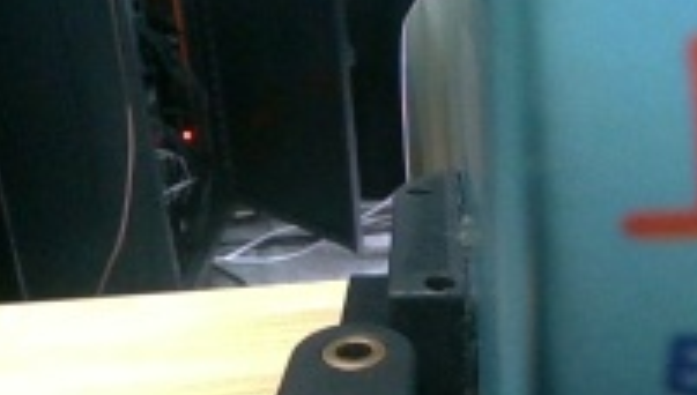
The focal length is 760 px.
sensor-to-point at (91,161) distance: 1.4 meters
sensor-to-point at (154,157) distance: 1.5 meters
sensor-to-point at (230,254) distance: 2.0 meters
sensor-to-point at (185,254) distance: 1.8 meters
